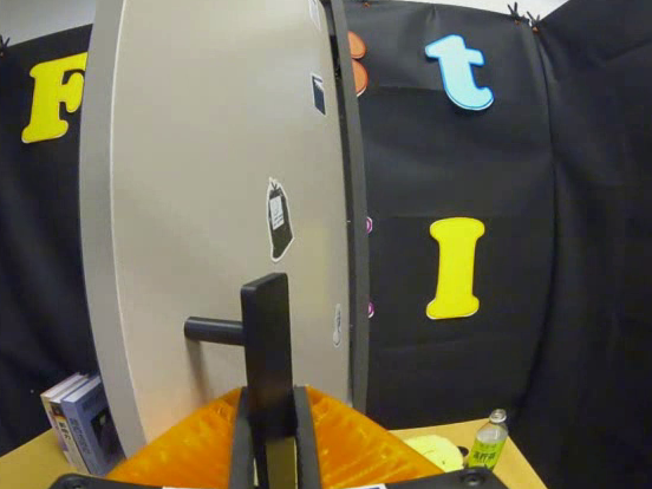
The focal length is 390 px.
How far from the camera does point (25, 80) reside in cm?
79.8

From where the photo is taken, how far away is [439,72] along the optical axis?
996 mm

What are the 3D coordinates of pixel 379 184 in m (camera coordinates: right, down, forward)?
(0.147, -0.182, 1.025)

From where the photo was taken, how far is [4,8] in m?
0.827

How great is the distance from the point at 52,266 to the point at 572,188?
151.3 centimetres

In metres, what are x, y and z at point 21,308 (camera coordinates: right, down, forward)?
(-0.867, 0.233, 0.855)

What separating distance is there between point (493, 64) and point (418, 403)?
3.993ft

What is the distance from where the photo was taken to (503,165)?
103.6 cm

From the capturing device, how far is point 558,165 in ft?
3.402

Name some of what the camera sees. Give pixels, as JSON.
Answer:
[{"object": "handle", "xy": [266, 351]}, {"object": "door", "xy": [207, 174]}]

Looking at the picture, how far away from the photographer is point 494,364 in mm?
1104

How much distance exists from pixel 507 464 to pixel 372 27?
1324mm

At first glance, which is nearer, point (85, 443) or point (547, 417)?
point (85, 443)

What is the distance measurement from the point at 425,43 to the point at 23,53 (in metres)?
1.268

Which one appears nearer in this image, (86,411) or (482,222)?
(86,411)

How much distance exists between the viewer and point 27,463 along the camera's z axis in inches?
20.60

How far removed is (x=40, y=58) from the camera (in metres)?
0.800
